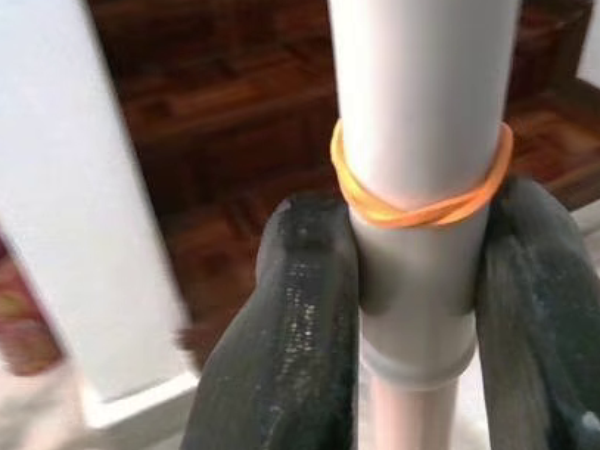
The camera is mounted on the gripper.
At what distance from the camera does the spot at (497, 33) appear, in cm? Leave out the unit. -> 6.3
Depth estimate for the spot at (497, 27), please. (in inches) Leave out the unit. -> 2.5
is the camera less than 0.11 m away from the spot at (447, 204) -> yes
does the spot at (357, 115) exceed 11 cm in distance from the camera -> no
